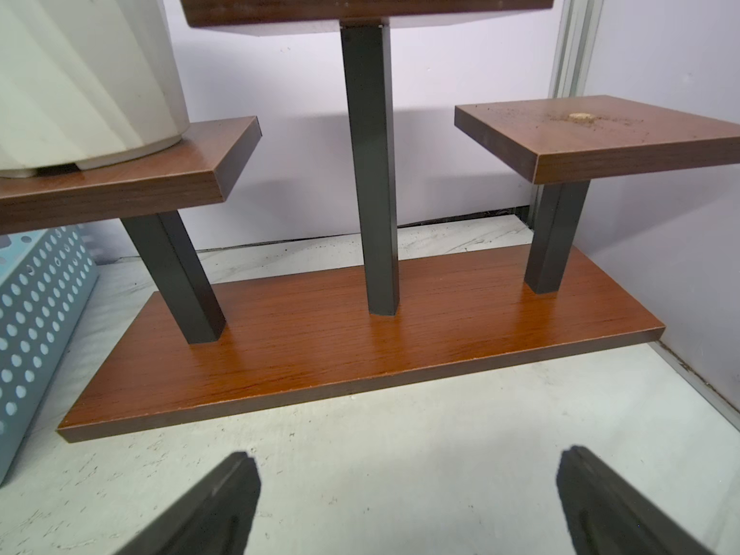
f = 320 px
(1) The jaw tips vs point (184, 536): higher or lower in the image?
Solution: higher
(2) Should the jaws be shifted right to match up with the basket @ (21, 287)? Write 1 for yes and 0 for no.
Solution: 0
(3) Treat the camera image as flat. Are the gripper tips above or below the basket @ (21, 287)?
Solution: below
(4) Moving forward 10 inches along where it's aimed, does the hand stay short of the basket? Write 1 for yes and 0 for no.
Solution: 0
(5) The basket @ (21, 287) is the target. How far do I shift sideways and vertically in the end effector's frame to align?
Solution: 12.2 inches to the left / 1.2 inches down
